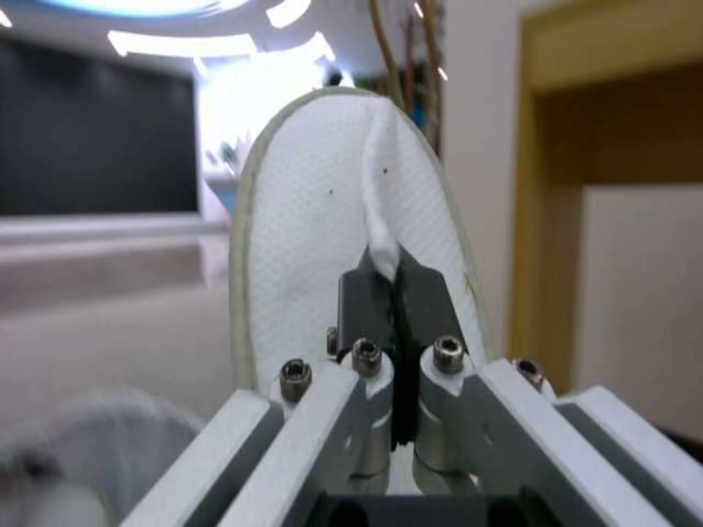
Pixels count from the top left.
What's the camera's distance to the spot at pixel [685, 393]?
Answer:
Roughly 94.1 cm.
depth check: the spot at pixel [78, 381] vs the spot at pixel [162, 327], which is farther
Answer:
The spot at pixel [162, 327].
Which is closer to where the photo was taken from, the spot at pixel [543, 58] or the spot at pixel [137, 366]?
Answer:
The spot at pixel [543, 58].
what depth is the spot at pixel [598, 229] at
Answer:
Roughly 107.2 cm.
